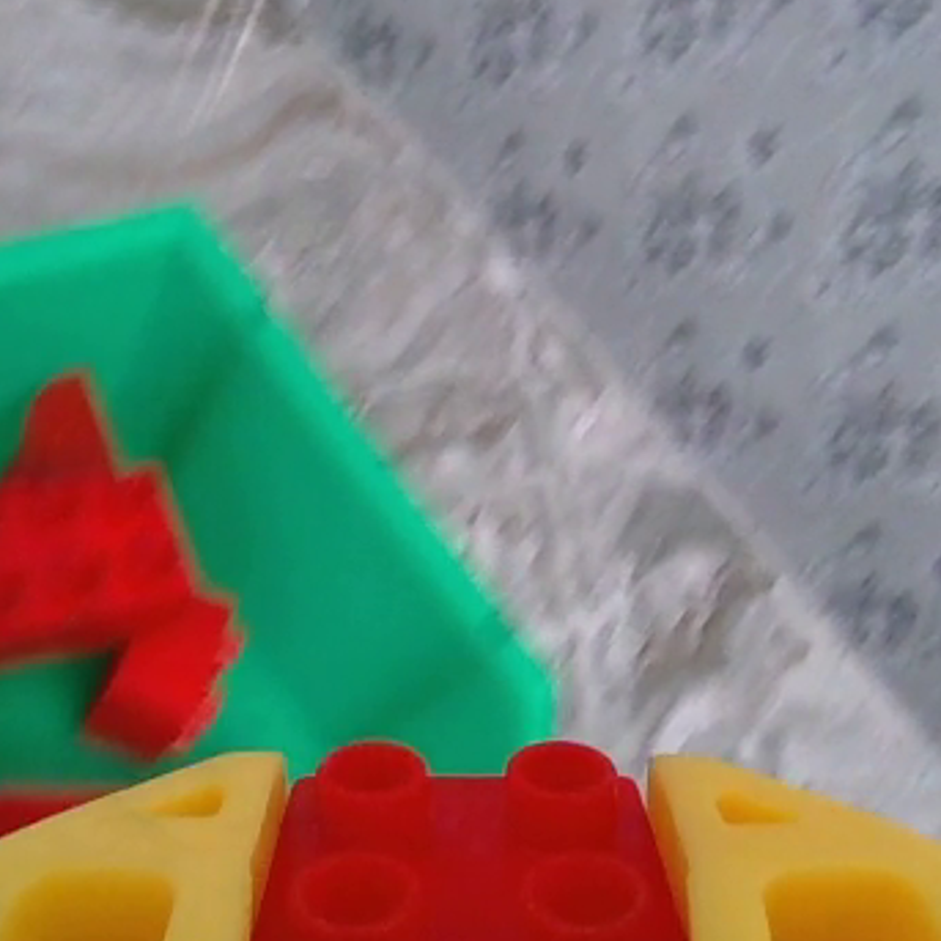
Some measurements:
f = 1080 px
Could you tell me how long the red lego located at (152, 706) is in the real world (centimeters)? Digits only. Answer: 3.9
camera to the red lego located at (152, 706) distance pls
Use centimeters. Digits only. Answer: 23.0
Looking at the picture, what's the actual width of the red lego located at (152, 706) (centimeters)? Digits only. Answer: 2.5
